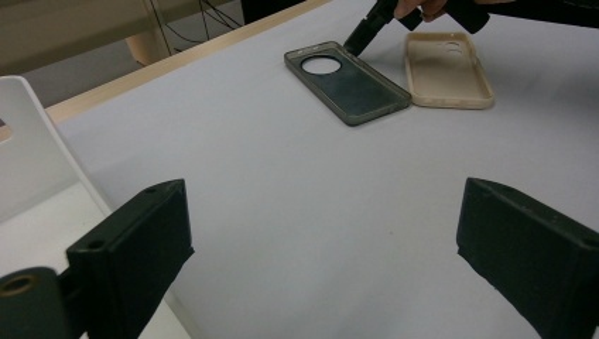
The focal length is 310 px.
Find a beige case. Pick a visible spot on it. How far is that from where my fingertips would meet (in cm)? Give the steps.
Where the fingertips would meet: pixel (325, 189), depth ≈ 11.4 cm
Beige case: pixel (448, 84), depth ≈ 34.3 cm
Forward = object depth − fingertip depth = 34.3 − 11.4 = 22.9 cm
Right of the fingertips ≈ 15.8 cm
Down from the fingertips ≈ -10.4 cm
Total distance = √(forward² + right² + down²) = √(22.9² + 15.8² + (-10.4)²) = 29.7 cm
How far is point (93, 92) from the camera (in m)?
0.440
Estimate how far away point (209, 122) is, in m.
0.325
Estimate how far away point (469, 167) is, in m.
0.255
